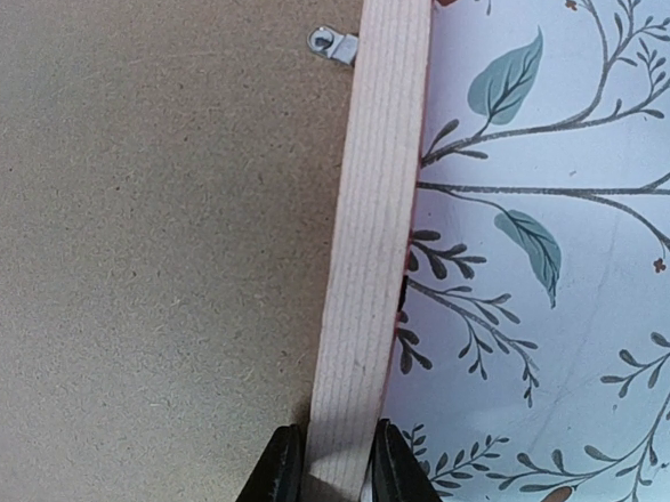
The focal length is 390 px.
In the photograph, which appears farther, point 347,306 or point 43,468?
point 43,468

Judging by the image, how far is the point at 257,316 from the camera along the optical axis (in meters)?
0.10

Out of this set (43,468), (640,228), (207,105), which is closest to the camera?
(640,228)

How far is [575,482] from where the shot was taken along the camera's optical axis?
87 mm

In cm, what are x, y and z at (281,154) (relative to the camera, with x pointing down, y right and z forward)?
(-2.5, -1.4, 10.0)

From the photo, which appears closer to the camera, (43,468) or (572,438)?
(572,438)

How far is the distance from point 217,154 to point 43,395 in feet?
0.40

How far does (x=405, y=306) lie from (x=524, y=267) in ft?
0.11

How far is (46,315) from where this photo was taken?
0.384ft

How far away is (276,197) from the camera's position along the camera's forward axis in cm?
10.1

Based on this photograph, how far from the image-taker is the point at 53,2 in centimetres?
11.4

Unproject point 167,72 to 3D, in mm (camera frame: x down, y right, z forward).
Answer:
(-55, -52, 105)

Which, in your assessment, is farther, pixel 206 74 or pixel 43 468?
pixel 43 468

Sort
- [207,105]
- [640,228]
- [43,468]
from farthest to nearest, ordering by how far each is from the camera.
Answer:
[43,468]
[207,105]
[640,228]

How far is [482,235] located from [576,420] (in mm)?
60

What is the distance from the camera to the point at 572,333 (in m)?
0.09

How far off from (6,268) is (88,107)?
0.254 ft

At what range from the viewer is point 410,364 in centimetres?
9.9

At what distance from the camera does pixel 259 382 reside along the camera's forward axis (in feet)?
0.34

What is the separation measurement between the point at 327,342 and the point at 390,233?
0.03m

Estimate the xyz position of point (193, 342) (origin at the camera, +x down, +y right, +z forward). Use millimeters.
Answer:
(27, -41, 106)

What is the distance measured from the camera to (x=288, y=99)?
100 millimetres

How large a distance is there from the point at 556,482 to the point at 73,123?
0.643 ft
